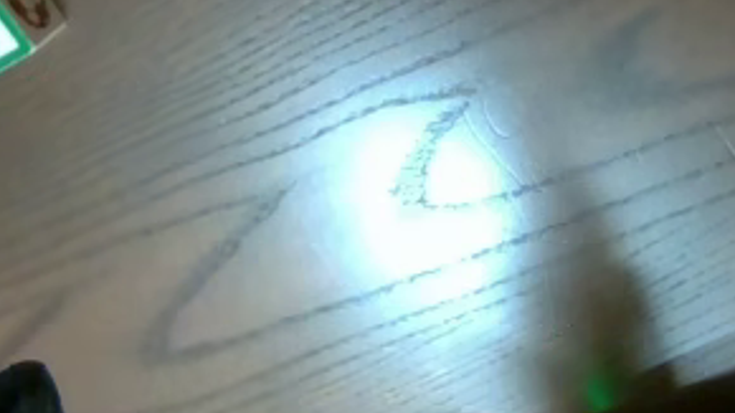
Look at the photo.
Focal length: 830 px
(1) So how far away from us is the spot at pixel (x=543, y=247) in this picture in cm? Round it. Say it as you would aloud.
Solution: thirty-five centimetres
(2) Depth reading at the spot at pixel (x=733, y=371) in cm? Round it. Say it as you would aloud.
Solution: thirty-eight centimetres
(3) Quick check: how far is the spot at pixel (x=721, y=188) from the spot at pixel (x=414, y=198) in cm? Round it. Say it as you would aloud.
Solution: thirteen centimetres
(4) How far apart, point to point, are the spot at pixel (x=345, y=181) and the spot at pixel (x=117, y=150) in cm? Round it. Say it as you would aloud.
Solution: nine centimetres
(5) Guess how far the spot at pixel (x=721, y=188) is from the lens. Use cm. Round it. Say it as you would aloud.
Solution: thirty-three centimetres
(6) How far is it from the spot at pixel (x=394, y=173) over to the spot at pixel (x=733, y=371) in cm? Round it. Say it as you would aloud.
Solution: nineteen centimetres
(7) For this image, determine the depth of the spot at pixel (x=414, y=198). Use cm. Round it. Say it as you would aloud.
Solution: thirty-four centimetres
